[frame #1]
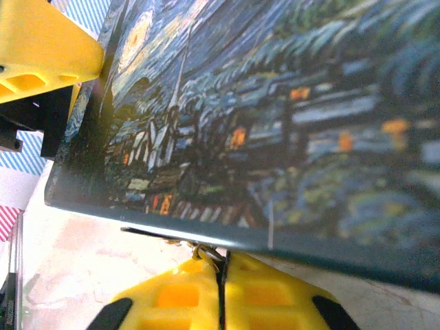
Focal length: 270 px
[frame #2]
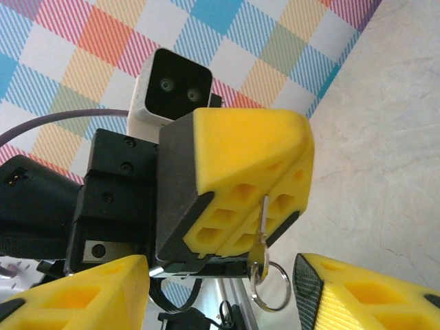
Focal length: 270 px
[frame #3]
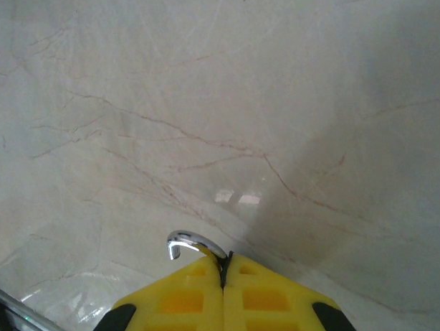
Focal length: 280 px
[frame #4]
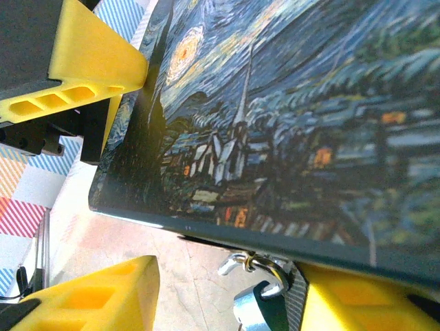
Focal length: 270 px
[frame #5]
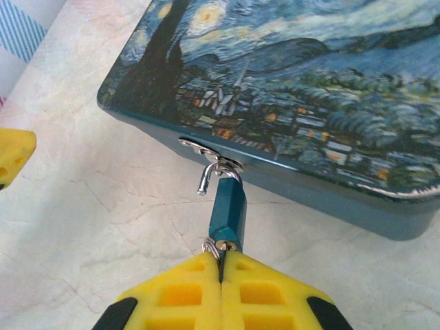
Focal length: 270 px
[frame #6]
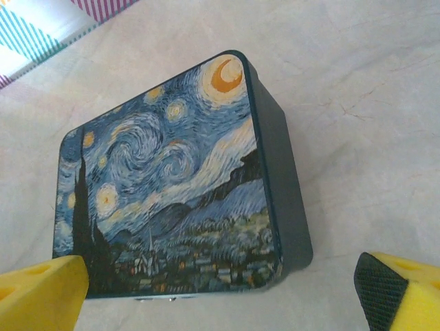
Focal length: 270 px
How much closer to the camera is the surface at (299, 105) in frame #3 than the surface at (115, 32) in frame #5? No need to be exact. 29 cm.
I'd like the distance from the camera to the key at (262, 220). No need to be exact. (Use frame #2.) 10 cm.
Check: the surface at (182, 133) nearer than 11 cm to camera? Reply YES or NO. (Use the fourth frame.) YES.
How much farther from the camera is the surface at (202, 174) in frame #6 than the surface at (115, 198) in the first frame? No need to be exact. 8 cm.
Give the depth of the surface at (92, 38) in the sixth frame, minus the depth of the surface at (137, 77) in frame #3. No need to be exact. 28 cm.
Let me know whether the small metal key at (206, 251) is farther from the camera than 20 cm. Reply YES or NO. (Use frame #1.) NO.
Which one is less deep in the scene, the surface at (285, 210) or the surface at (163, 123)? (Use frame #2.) The surface at (285, 210).
